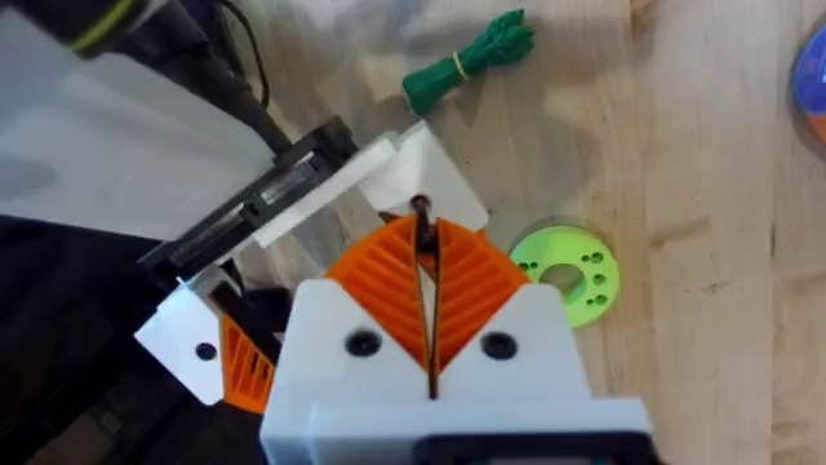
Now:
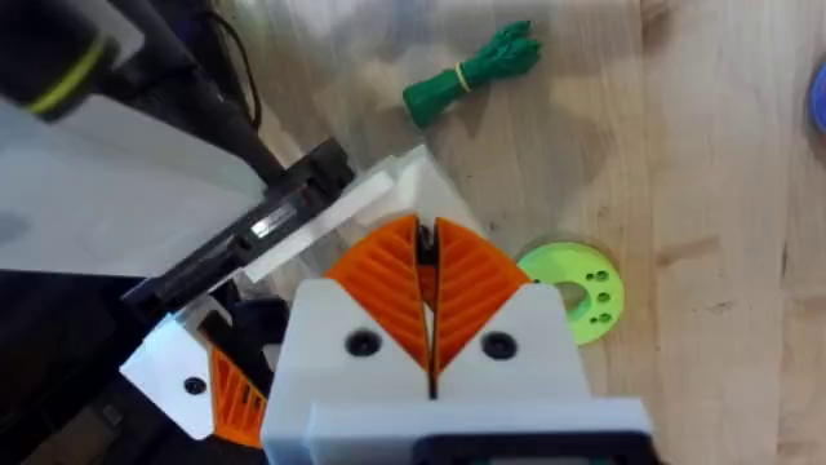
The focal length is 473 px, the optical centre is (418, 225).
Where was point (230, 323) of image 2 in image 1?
[239, 294]
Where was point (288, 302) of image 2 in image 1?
[290, 294]
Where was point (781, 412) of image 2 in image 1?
[774, 392]
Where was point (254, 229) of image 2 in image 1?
[264, 196]
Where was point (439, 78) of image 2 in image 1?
[437, 66]
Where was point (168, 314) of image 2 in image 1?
[181, 282]
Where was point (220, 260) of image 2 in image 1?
[231, 225]
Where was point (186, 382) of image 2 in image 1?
[198, 348]
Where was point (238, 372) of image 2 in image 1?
[247, 341]
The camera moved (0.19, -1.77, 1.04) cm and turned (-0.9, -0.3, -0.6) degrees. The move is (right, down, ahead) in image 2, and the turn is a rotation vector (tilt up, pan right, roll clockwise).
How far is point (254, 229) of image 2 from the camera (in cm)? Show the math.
Match in image 1: (264, 196)
Lens distortion: small
With the camera's turn undone = (264, 196) rotated by (0.9, 0.3, 0.6) degrees = (267, 187)
Shift in y = 187 - 229 = -42 px
Pixels from centre = 187 - 225 = -38 px
Depth = (focal length * move down - pixels from centre * move ahead) / shift = (473 * (-1.77) - (-38) * 1.04) / (-42) = (-837.21 - (-39.52)) / (-42) = -797.69 / (-42) = 19.0 cm
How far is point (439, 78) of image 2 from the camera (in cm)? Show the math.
Match in image 1: (437, 66)
Lens distortion: small
With the camera's turn undone = (437, 66) rotated by (0.9, 0.3, 0.6) degrees = (441, 58)
Shift in y = 58 - 78 = -20 px
Pixels from centre = 58 - 225 = -167 px
Depth = (focal length * move down - pixels from centre * move ahead) / shift = (473 * (-1.77) - (-167) * 1.04) / (-20) = (-837.21 - (-173.68)) / (-20) = -663.53 / (-20) = 33.2 cm
